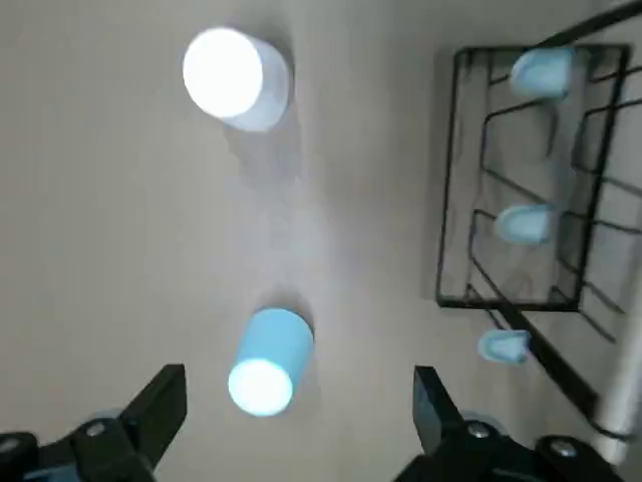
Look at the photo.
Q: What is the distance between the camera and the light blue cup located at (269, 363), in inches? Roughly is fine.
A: ~13 inches
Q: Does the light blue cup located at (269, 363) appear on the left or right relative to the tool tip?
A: Left
